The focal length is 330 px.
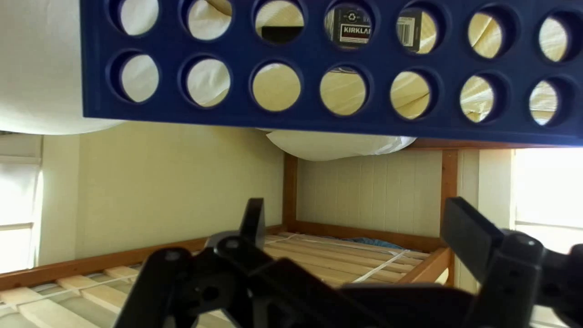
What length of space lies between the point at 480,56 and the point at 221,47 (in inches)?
4.96

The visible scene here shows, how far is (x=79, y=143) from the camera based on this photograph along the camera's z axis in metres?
1.22

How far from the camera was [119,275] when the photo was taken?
1163mm

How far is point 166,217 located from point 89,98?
1441mm

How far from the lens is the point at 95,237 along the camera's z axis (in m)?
1.26

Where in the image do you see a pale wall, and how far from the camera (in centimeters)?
(368, 191), 184.9 centimeters

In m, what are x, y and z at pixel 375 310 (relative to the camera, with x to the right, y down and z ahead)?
(0.021, 0.036, 0.084)

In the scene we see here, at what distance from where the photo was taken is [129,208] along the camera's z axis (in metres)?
1.36

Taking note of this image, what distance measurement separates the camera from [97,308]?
88.9cm

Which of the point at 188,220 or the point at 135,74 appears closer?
the point at 135,74

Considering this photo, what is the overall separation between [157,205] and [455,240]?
1484 millimetres

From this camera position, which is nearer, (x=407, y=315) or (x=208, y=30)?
(x=407, y=315)

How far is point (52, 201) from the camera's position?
1149 millimetres

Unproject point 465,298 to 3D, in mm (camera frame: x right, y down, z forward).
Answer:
(46, 36, 90)

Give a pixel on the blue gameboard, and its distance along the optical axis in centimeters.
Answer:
(314,54), 16.3 centimeters

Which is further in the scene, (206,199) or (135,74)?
(206,199)

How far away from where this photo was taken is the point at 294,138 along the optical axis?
1676 mm

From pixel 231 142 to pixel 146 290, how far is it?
1744 mm

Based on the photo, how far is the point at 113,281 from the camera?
1.10 meters
